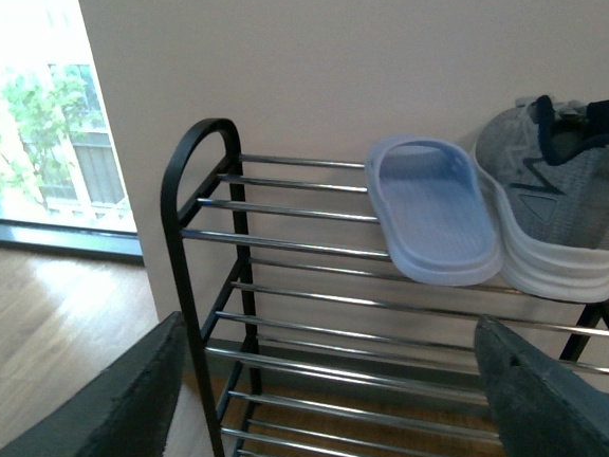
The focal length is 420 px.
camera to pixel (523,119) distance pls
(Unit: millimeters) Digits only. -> 351
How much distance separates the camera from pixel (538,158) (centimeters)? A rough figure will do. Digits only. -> 31
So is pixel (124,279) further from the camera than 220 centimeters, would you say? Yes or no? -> No.
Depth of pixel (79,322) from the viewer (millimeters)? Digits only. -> 1040
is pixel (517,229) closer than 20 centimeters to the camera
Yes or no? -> No.
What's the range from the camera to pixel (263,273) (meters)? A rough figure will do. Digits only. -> 0.68
